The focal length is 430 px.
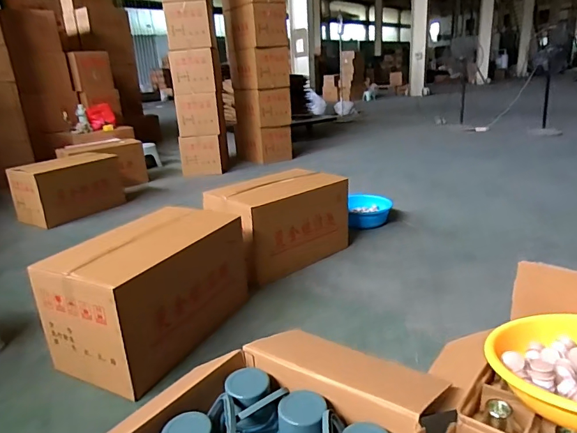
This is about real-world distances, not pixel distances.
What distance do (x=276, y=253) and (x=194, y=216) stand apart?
1.594 ft

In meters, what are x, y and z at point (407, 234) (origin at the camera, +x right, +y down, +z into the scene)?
(0.663, 0.101, 2.369)

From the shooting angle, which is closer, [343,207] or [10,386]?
[10,386]

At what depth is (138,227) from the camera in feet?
5.01

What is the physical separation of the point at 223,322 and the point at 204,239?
35.6 cm

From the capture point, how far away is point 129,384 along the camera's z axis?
132.5 cm

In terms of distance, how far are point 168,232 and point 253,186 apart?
2.200 ft

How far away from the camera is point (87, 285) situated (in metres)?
1.27

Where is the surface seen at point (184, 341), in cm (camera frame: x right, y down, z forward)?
(-37.4, 45.3, 153.5)

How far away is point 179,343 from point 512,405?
107.5cm

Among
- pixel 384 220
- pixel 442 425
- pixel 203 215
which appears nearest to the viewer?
pixel 442 425

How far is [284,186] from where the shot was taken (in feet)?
6.97

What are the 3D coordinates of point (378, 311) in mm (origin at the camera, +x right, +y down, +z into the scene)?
(366, 389, 1735)

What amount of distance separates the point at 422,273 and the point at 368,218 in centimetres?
68.1

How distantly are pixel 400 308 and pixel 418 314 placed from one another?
7.7 centimetres

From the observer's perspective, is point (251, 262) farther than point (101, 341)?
Yes

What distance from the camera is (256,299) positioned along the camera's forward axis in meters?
1.85

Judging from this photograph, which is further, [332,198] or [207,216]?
[332,198]

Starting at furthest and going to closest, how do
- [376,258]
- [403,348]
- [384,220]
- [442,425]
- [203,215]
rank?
[384,220]
[376,258]
[203,215]
[403,348]
[442,425]

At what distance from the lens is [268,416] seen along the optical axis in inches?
33.06

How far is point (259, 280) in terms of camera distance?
190.7 cm

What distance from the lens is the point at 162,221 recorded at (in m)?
1.59

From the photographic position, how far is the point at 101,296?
1247 mm
